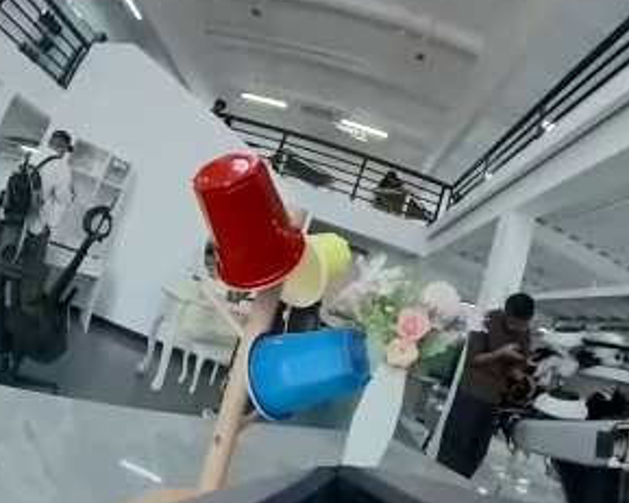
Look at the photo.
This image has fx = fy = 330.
what depth is the spot at <214, 338> at By my estimate, the spot at <214, 338> is 2.68 metres from the camera.
What's the z-distance of the spot at <627, 249> from the camera? Measured from the camera, the spot at <627, 249> is 2.70 metres away.
Tell me the distance from the viewpoint to the spot at <83, 42>. The camera's distance to the spot at <83, 42> comes out to 4.16 metres.
